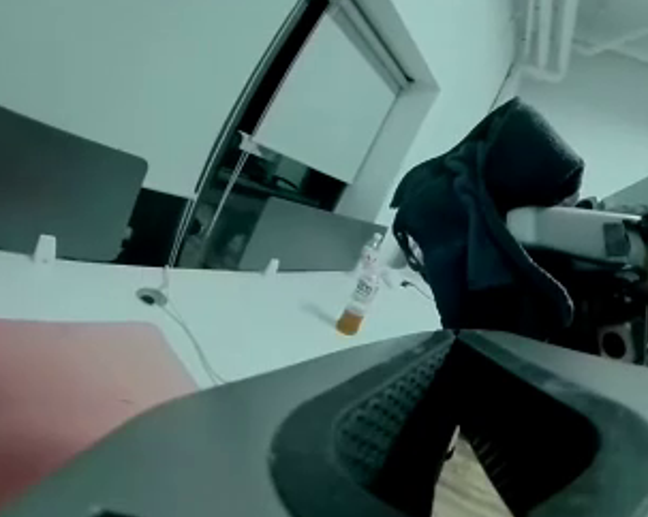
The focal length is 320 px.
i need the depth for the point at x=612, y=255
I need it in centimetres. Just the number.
13.0
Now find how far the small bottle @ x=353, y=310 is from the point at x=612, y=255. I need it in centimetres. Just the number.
78.7
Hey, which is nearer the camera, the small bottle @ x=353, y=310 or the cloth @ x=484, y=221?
cloth
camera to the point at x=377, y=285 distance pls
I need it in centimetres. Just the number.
88.9
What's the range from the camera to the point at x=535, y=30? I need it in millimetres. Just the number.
1485
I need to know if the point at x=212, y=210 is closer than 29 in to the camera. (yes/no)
No.
